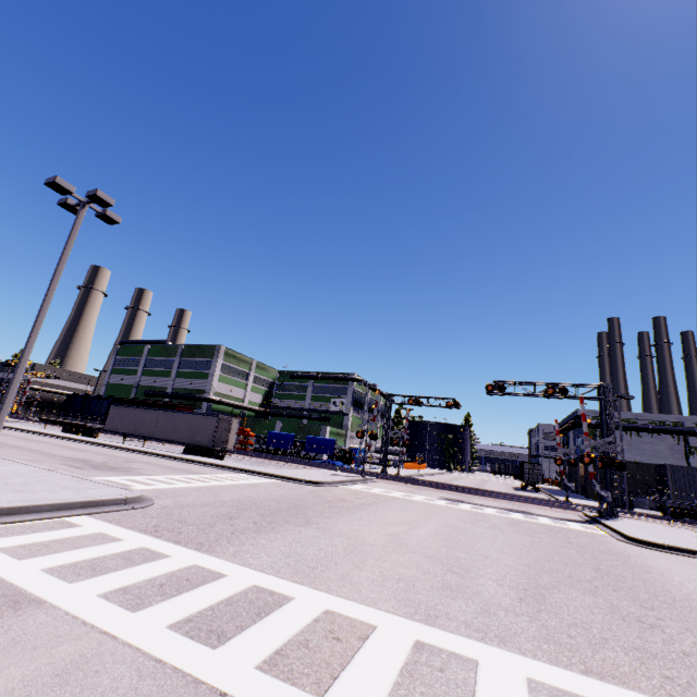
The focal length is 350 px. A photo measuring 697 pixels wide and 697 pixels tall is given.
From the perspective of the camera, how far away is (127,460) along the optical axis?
21.9 m

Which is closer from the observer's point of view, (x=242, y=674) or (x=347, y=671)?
(x=242, y=674)

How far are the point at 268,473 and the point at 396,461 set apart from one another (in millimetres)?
20288

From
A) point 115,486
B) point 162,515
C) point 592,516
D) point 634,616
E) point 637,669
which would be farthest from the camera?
point 592,516

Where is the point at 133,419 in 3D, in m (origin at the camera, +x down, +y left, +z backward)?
(7.06, 21.29, -34.50)

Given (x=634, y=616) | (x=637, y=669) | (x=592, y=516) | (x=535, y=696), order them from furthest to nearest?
1. (x=592, y=516)
2. (x=634, y=616)
3. (x=637, y=669)
4. (x=535, y=696)

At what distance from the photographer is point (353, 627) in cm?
501

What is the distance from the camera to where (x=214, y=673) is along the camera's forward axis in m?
3.69

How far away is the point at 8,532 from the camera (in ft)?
22.9

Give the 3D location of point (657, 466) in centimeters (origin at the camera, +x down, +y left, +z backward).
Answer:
(970, -2533, -2859)

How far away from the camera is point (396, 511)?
1579 cm

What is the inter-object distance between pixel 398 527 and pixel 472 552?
2.85 meters

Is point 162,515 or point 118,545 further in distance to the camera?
point 162,515

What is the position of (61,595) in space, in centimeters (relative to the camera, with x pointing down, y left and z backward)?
(344, 400, -486)

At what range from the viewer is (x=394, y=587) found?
22.1ft

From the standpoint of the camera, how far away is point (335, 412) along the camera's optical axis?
57188 mm

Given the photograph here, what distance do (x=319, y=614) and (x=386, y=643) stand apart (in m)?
1.09

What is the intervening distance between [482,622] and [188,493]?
37.6 ft

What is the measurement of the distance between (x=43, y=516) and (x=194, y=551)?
3.91 meters

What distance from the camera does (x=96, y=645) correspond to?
3.90m

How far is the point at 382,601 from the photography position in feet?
19.7

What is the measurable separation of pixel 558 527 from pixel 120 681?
19545 millimetres

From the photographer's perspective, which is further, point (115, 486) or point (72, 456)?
point (72, 456)
